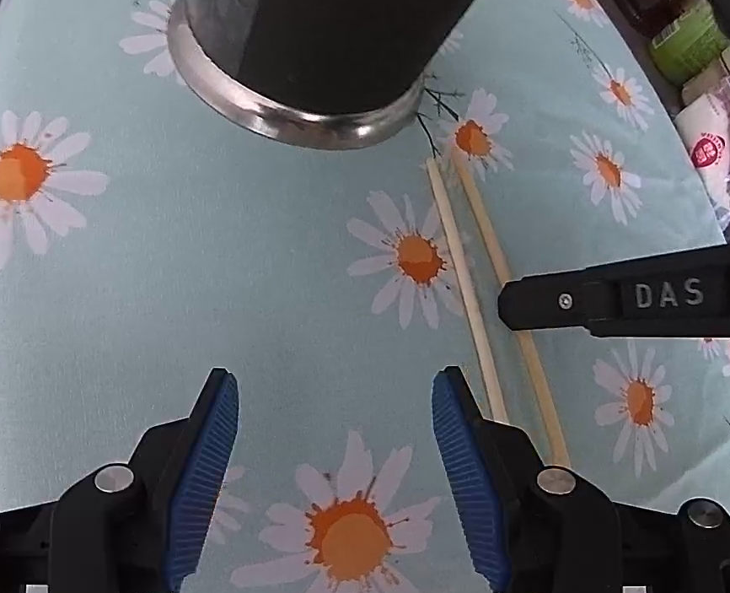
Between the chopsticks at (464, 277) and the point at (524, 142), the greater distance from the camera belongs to the point at (524, 142).
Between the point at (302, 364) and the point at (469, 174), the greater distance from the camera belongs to the point at (469, 174).
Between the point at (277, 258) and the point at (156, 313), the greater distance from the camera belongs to the point at (277, 258).
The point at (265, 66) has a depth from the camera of 17 cm.
